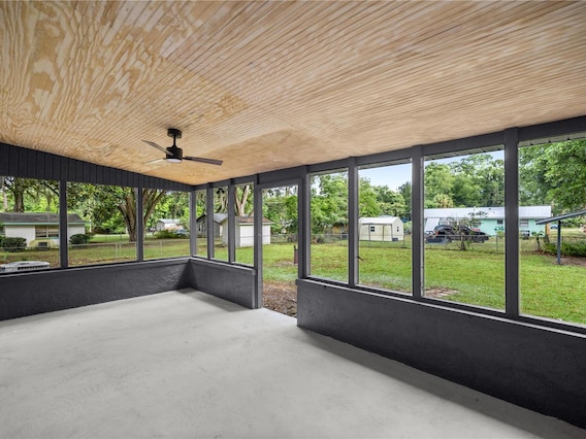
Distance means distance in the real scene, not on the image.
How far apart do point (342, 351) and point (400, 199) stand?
2.18 m

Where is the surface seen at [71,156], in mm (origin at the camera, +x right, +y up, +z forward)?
(-4184, 1198, 5148)

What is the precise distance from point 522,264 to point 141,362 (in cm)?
441

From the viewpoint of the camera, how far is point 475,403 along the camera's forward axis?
259cm

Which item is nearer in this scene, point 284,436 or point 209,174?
point 284,436

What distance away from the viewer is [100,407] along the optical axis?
2451 mm

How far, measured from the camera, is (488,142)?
2955 millimetres

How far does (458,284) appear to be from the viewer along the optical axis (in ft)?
14.3

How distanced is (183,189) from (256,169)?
274cm

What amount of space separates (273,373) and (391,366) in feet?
4.50

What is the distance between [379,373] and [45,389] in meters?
3.42

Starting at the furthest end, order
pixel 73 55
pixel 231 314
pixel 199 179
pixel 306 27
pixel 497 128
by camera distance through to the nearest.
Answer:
pixel 199 179 → pixel 231 314 → pixel 497 128 → pixel 73 55 → pixel 306 27

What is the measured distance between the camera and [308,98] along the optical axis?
8.05ft

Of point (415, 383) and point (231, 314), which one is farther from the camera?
point (231, 314)

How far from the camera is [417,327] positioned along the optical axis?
3.24 metres

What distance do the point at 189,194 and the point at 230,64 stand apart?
5.75 meters

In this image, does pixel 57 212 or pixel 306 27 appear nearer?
pixel 306 27

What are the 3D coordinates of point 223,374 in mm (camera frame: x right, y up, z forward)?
(-767, -1701, 3021)

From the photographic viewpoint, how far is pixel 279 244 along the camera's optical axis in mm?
9227

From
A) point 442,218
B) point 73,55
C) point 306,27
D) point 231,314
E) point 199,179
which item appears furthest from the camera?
point 199,179

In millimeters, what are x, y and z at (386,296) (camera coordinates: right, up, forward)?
(1188, -982, 3563)

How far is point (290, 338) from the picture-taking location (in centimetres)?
400

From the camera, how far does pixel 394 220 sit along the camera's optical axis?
401cm
